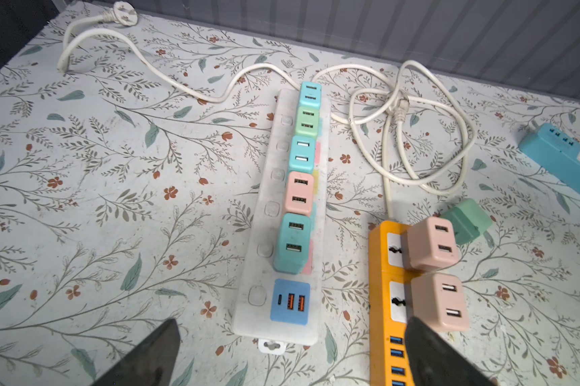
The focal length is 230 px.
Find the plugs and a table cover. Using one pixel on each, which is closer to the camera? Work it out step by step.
Plugs: pixel (298, 193), depth ~ 20.8 cm
Table cover: pixel (107, 195), depth ~ 26.2 cm
Comparison: 20.8 < 26.2
Closer: plugs
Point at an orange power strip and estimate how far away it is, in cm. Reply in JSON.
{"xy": [379, 363], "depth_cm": 20.5}
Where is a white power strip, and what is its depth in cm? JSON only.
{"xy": [258, 272], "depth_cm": 21.6}
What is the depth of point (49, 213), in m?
0.245
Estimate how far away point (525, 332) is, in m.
0.253
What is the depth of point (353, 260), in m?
0.265
